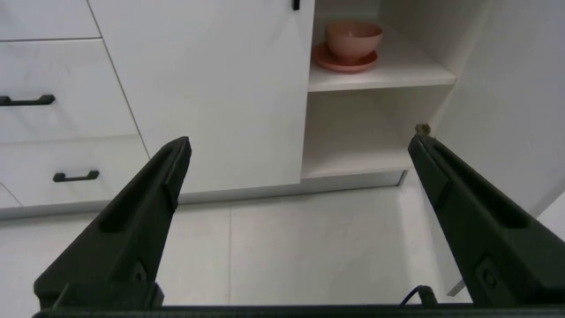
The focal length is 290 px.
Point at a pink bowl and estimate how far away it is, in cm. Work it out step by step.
Pixel: (348, 43)
Edges: (327, 40), (380, 40)
Span in pixels = 380 - 327 = 53 px
Actual span ~ 12.3 cm
Distance = focal length * actual span / span in pixels = 290 * 12.3 / 53 = 67.3 cm
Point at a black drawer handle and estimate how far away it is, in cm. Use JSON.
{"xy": [59, 177], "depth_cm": 68.6}
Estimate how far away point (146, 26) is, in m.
0.505
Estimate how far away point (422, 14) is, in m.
0.780
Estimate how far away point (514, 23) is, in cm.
53.8
